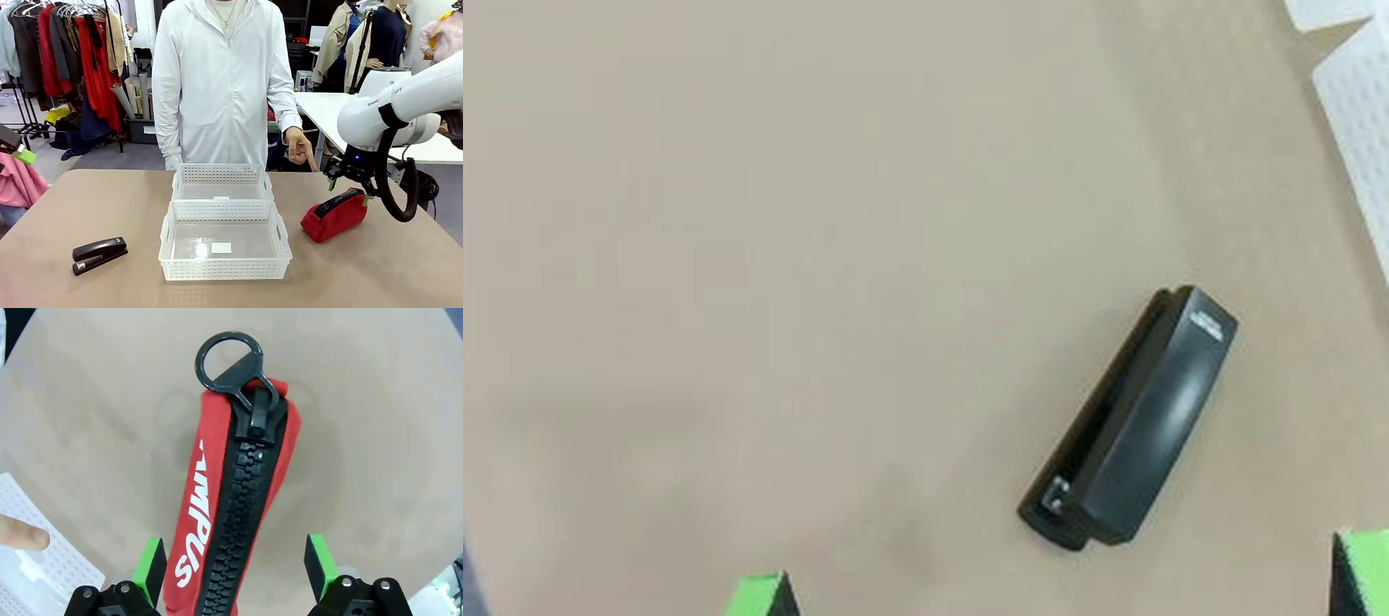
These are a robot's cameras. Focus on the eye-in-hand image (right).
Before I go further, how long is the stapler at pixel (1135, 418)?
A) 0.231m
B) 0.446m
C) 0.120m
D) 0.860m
C)
